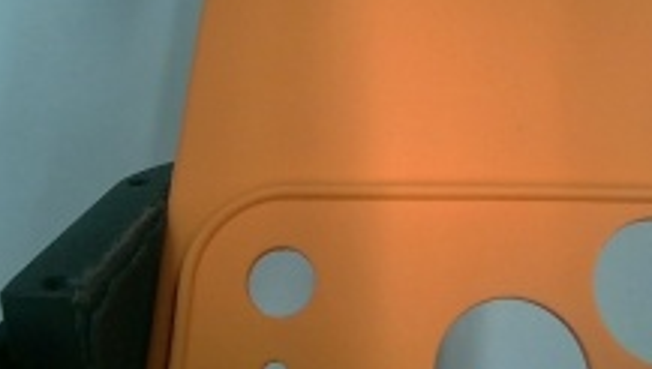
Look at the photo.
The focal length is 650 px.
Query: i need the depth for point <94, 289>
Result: The camera is 2.5 inches from point <94, 289>.
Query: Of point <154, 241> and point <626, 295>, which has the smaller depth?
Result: Point <154, 241> is closest.
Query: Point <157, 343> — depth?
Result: Its depth is about 2.8 inches.
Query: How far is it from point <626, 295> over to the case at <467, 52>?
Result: That's roughly 4.6 inches.
